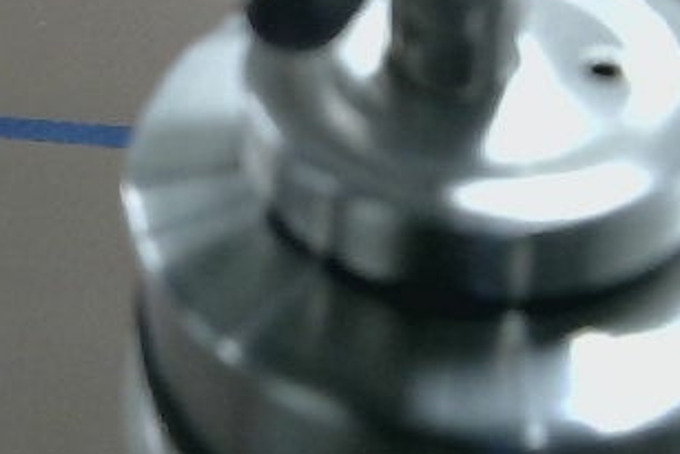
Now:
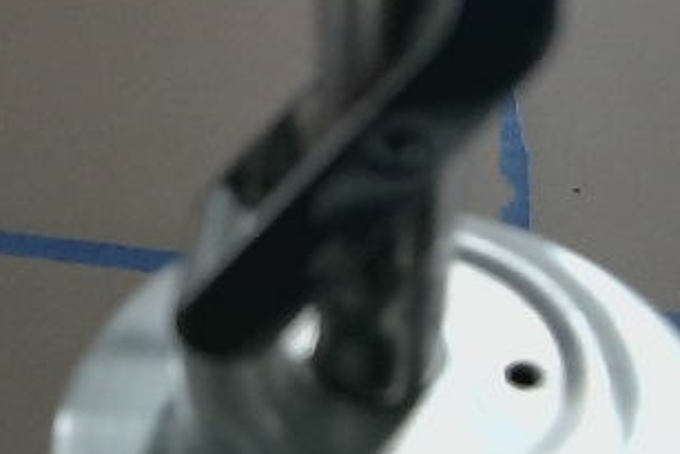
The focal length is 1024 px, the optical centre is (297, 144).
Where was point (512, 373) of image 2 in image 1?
moved
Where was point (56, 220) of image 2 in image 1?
[101, 108]
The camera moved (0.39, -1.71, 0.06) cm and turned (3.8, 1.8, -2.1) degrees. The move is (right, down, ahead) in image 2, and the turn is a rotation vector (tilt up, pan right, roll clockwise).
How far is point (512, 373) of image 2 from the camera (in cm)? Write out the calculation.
Same point in image 1: it moved, so can't triangulate
Estimated depth ~ 14.8 cm
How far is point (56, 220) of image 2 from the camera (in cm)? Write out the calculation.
Same point in image 1: (101, 108)
Lens distortion: small
With the camera's turn undone = (101, 108) rotated by (-3.8, -1.8, 2.1) degrees = (68, 168)
Disparity in y = 168 - 220 = -52 px
Pixels from centre = 168 - 144 = 24 px
Depth = (focal length * move down - pixels from centre * move ahead) / disparity = (1024 * (-1.71) - 24 * 0.06) / (-52) = (-1751.04 - 1.44) / (-52) = -1752.48 / (-52) = 33.7 cm
